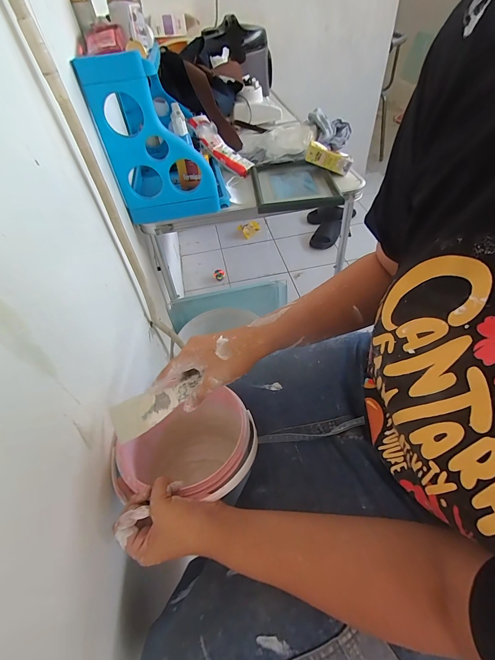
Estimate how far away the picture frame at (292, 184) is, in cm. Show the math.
Edge pixels: (253, 191), (334, 181)
True span parallel to the image plane ≈ 21.3 cm
Apparent span = sqrt((334 - 253)^2 + (191 - 181)^2) = 82 px
Focal length ≈ 310 px
Distance from the camera = focal length * true span / apparent span = 310 * 21.3 / 82 = 80.5 cm
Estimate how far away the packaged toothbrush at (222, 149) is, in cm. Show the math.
Edge pixels: (190, 118), (247, 174)
True span parallel to the image plane ≈ 24.0 cm
Apparent span = sqrt((247 - 190)^2 + (174 - 118)^2) = 80 px
Distance from the camera = focal length * true span / apparent span = 310 * 24.0 / 80 = 93.0 cm
